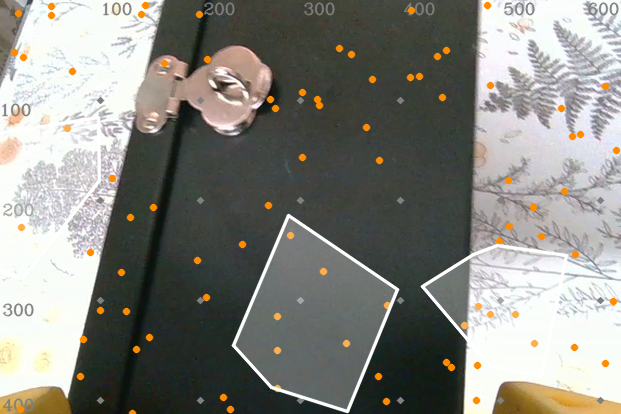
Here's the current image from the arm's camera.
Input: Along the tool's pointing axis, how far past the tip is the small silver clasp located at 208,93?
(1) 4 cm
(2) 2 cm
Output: 1
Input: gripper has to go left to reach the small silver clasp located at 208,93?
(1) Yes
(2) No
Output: 1
